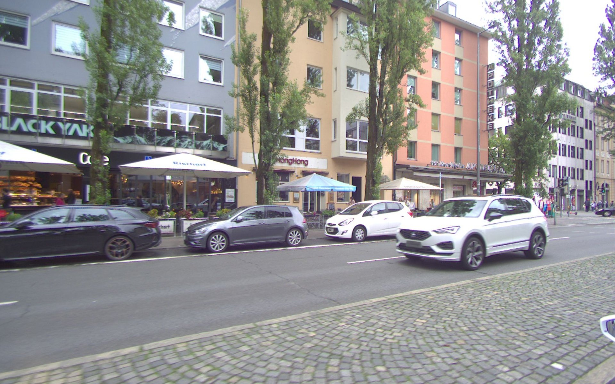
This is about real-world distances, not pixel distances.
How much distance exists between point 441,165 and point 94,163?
2574 centimetres

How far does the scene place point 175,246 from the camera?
10.5m

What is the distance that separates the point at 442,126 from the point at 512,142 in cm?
614

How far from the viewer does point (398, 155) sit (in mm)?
28072

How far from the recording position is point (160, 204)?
1901 centimetres

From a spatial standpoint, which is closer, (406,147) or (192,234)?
(192,234)

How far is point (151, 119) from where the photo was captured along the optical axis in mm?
19849

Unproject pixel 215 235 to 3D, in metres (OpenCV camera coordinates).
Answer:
(-2.89, 1.19, 9.61)

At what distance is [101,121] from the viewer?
12.5 meters

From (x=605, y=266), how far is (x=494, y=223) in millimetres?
2086

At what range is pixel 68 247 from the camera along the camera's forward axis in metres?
7.79

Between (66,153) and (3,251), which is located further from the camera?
(66,153)

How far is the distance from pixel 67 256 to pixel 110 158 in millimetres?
10476

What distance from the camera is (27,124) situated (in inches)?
576

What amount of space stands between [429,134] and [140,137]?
24.4 metres

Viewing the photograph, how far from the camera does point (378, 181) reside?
22886mm

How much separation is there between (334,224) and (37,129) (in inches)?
575

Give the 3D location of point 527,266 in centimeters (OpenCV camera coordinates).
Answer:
(444, 141, 643)

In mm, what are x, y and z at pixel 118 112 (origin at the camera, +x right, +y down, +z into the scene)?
(-7680, -3139, 12616)

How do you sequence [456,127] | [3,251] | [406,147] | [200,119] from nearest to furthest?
[3,251]
[200,119]
[406,147]
[456,127]

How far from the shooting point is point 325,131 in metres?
24.4

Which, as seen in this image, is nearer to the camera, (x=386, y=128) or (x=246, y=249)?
(x=246, y=249)

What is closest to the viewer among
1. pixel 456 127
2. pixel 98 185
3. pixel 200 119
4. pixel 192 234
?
pixel 192 234
